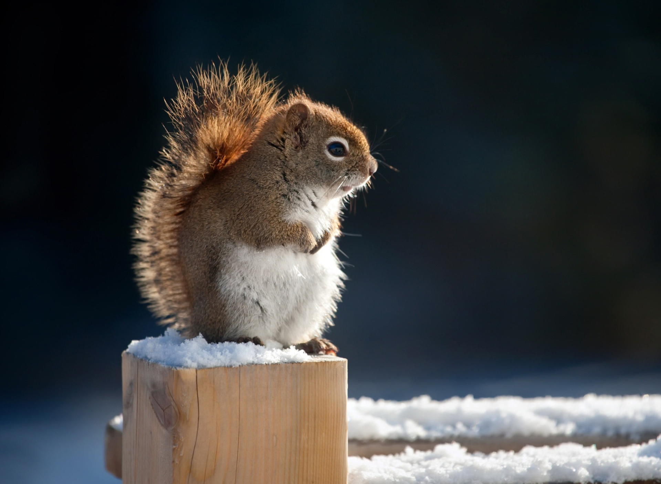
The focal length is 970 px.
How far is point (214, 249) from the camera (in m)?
0.46
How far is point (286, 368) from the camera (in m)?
0.43
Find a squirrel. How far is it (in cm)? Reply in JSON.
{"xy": [249, 212], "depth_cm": 45.5}
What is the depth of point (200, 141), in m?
0.49
